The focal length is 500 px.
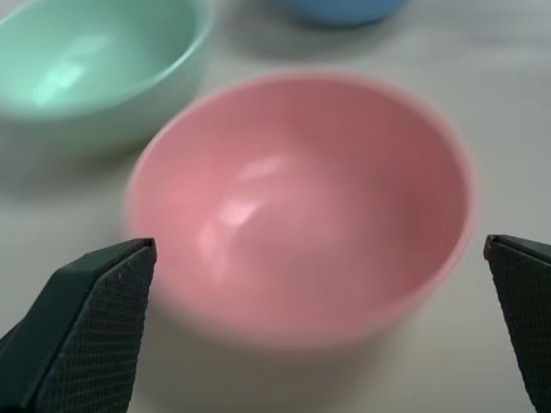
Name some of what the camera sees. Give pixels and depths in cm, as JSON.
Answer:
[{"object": "pink bowl", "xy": [300, 197], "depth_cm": 24.7}]

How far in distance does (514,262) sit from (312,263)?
0.452 feet

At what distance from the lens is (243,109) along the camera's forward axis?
0.242 metres

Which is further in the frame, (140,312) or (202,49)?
(202,49)

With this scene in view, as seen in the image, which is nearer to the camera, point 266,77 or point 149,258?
point 149,258

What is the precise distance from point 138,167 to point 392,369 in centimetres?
13.2

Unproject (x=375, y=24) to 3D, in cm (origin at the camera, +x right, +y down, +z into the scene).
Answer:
(6.8, -12.4, 33.9)

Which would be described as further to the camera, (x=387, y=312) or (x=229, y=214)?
(x=229, y=214)

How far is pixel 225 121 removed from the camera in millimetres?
241

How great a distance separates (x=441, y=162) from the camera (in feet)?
0.679

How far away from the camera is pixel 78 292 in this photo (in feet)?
0.234

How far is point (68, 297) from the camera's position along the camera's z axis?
7.0 centimetres

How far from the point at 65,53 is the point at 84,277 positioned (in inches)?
11.65

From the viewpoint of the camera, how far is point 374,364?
7.66 inches

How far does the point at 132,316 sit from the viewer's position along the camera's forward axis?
8.8cm

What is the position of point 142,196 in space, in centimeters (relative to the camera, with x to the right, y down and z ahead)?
(-5.6, -0.4, 21.1)

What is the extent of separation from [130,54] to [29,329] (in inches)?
11.57

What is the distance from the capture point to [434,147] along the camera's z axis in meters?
0.211
